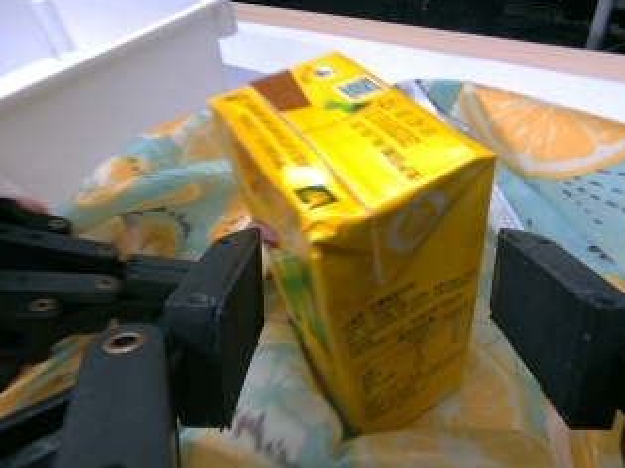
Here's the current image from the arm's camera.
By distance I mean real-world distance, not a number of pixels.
Query: Please compute the straight-line distance between point x=80, y=18 and point x=207, y=423.
Result: Roughly 47.7 centimeters in a straight line.
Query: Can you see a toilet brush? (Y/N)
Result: N
Query: Point x=44, y=38 is how far from the camera?
Result: 46.3 centimeters, roughly.
Query: Which is at a greater distance from the camera, the carton at x=368, y=193 or point x=421, y=40?
Result: That would be point x=421, y=40.
